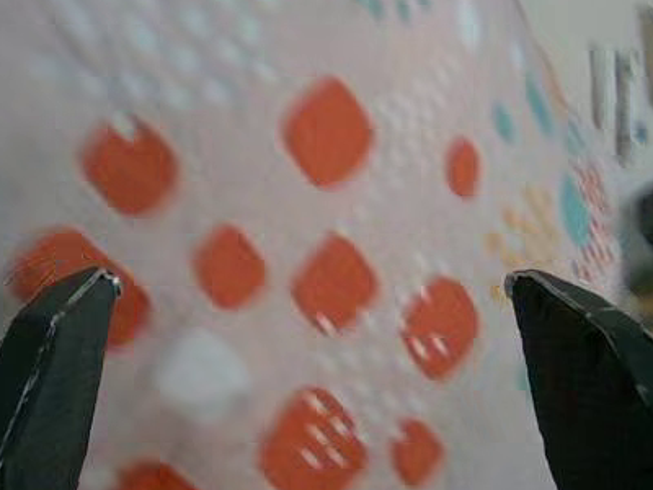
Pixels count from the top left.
the point at (467, 445) distance from lens: 25.1 cm
distant one of the point at (568, 178), the point at (17, 59): the point at (568, 178)
estimated depth of the point at (580, 481): 9.3 cm
